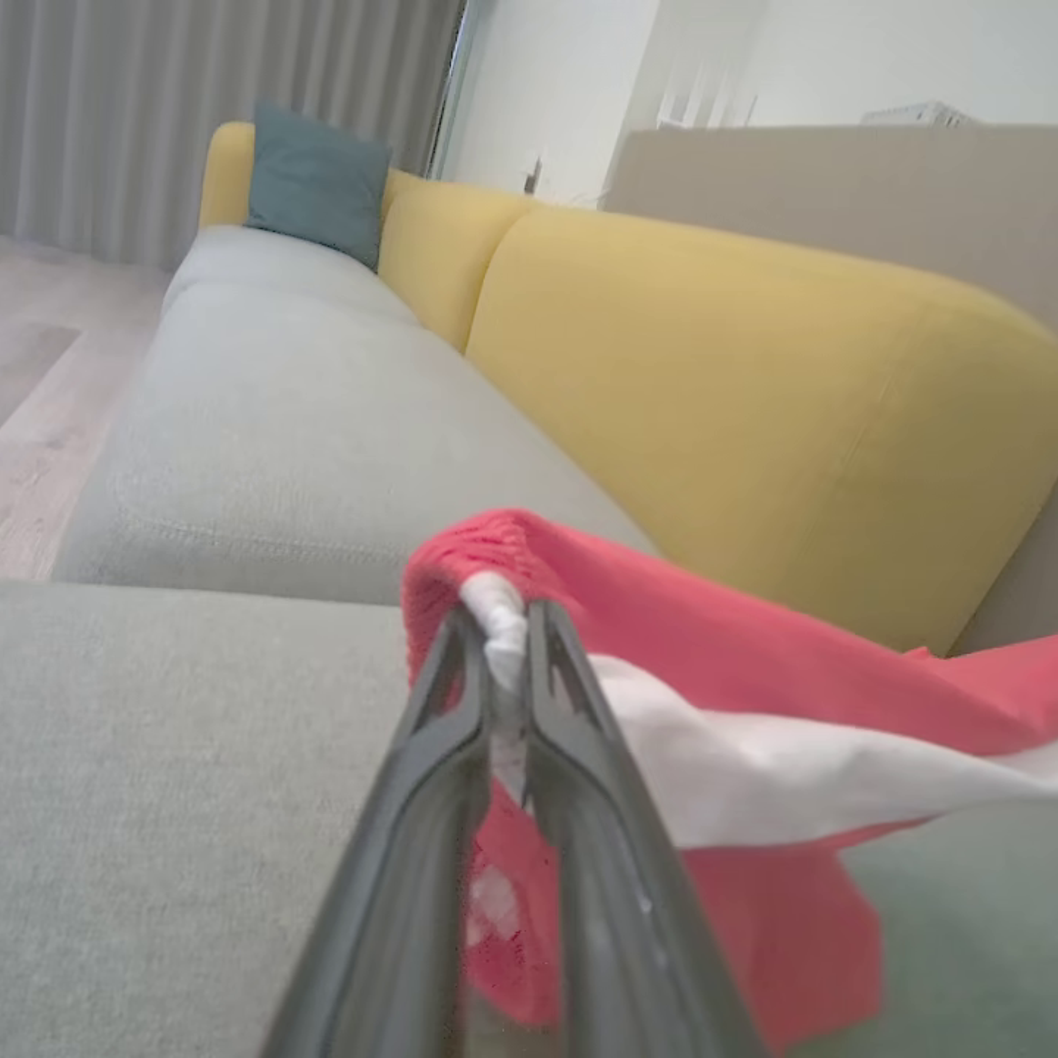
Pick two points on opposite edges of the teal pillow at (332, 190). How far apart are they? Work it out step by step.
Actual span ≈ 43.0 cm
Opposite edges: (255, 164), (380, 207)
Span in pixels = √((380 - 255)² + (207 - 164)²) = 132 px
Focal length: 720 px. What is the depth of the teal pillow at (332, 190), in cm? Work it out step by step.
Distance = focal length · actual span / span in pixels = 720 · 43.0 / 132 = 234.5 cm
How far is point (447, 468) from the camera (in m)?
0.721
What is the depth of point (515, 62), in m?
2.459
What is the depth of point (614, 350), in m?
1.001
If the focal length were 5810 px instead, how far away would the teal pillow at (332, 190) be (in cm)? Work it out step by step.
Distance = focal length · actual span / span in pixels = 5810 · 43.0 / 132 = 1892.7 cm
